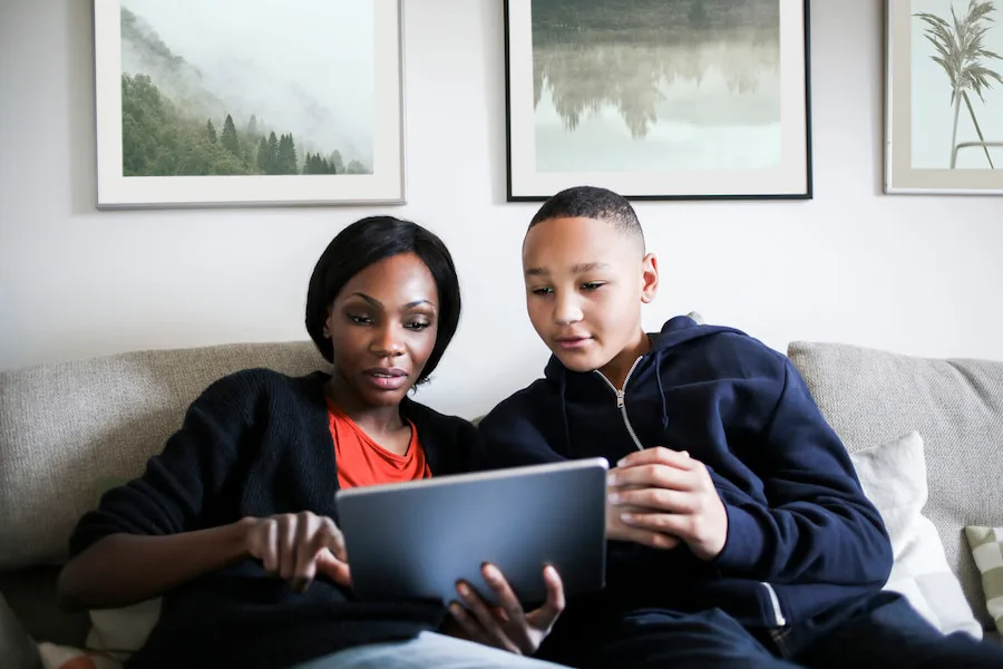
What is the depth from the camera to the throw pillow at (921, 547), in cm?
149.1
